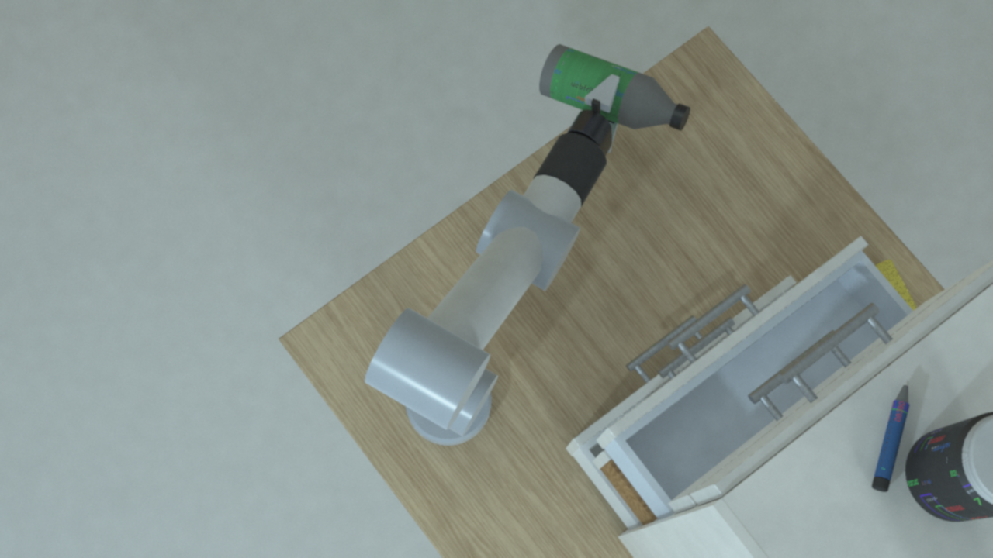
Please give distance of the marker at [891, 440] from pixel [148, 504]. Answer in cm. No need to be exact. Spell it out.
one hundred sixty-one centimetres

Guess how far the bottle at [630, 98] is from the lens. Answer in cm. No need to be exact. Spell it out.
one hundred thirty-six centimetres

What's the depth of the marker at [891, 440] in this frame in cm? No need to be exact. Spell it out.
ninety-one centimetres

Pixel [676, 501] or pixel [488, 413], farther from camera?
pixel [488, 413]

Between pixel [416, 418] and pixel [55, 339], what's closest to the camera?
pixel [416, 418]

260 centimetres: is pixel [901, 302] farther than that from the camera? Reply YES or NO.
NO

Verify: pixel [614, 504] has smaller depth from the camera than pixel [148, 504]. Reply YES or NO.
YES

